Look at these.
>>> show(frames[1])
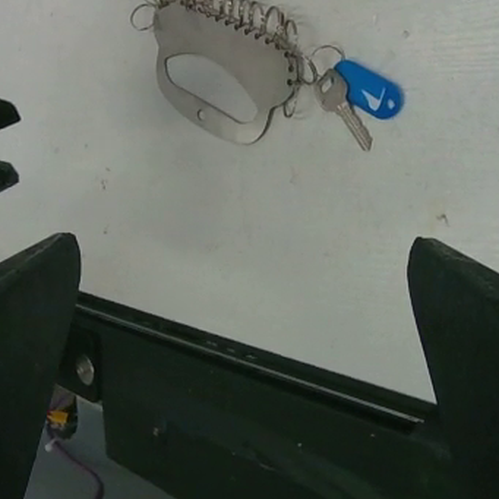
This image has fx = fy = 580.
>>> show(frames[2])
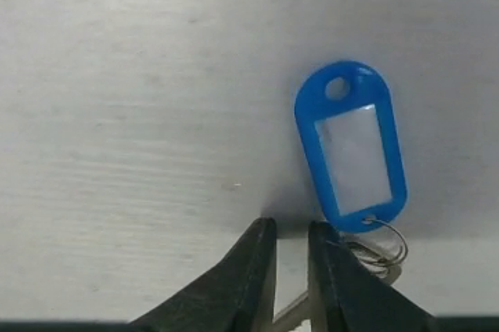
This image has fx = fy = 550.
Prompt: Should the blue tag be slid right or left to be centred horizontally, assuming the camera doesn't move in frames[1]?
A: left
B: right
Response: A

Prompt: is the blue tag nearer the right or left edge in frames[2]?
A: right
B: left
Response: A

